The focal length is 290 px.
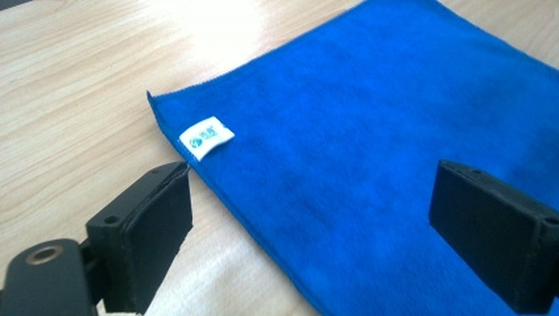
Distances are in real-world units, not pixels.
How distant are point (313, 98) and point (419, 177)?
0.310 ft

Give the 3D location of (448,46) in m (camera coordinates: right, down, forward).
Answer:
(0.157, -0.104, 0.264)

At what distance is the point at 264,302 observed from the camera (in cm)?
15.0

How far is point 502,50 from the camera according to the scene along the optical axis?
265mm

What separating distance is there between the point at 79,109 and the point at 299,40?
0.600 ft

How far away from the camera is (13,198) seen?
167 millimetres

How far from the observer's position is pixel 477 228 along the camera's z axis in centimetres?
8.0

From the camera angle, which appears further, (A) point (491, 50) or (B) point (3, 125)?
(A) point (491, 50)

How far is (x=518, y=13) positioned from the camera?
1.002ft

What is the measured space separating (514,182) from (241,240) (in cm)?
18.9

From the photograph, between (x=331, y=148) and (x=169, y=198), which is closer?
(x=169, y=198)

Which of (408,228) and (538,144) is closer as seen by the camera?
(408,228)

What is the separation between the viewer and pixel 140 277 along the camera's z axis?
0.220 feet

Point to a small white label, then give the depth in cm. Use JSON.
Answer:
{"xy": [206, 137], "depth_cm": 18.6}

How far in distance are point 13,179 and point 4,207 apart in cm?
1.8

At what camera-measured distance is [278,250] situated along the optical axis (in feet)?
0.532

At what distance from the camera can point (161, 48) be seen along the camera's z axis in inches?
9.40

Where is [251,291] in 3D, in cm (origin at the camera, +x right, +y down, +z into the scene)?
(-1.5, 7.1, 15.2)
